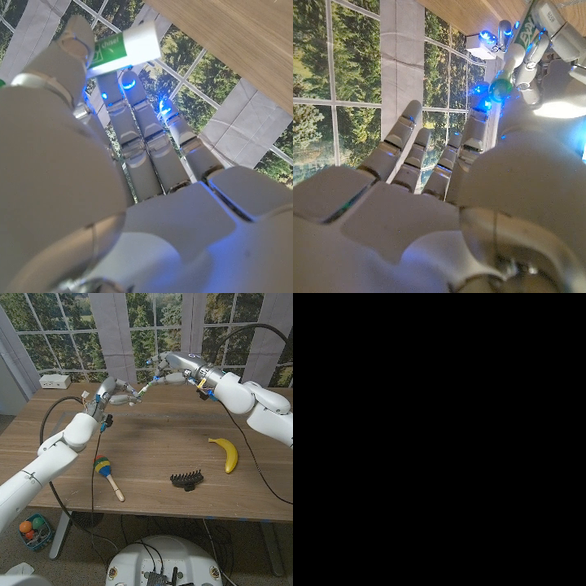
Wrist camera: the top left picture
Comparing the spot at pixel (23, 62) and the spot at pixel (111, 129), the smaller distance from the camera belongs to the spot at pixel (111, 129).
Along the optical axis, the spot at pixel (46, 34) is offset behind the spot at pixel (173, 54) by 0.123m.
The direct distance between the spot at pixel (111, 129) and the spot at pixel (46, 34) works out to 0.390m.
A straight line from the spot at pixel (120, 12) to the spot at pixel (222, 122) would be 0.422m long.
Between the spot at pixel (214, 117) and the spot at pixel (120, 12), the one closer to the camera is the spot at pixel (214, 117).
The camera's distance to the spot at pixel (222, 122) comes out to 0.472m.
